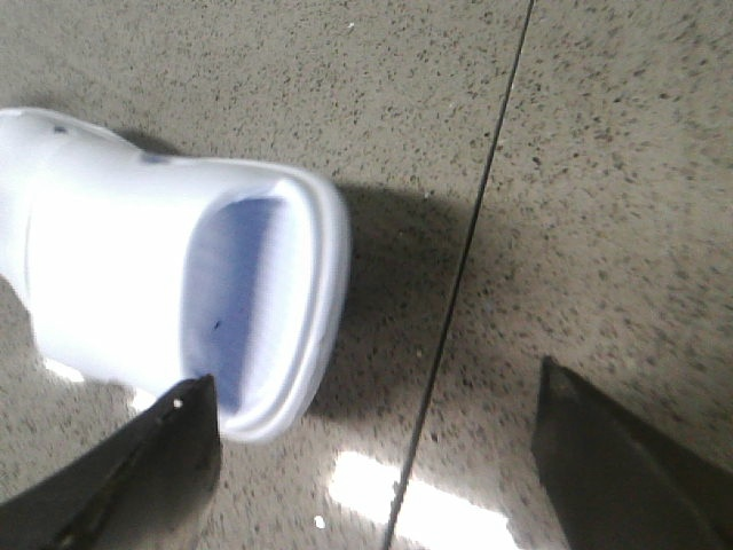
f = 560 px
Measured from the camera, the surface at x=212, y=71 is 14 inches away.
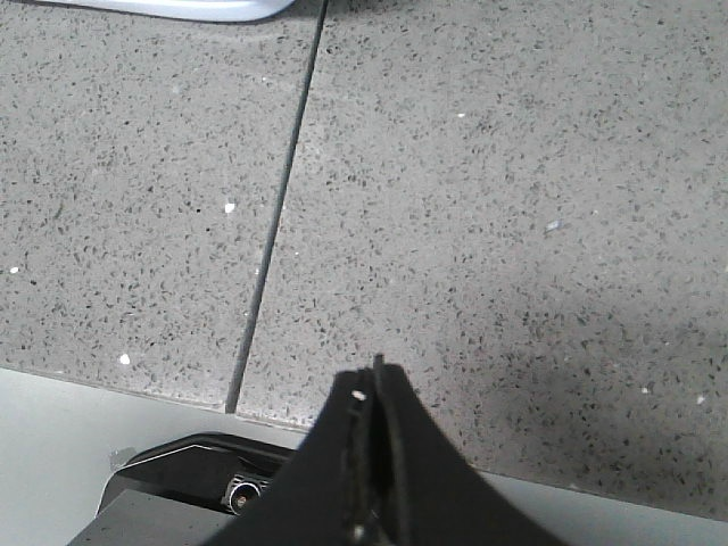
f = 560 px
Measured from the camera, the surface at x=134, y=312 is 10 inches away.
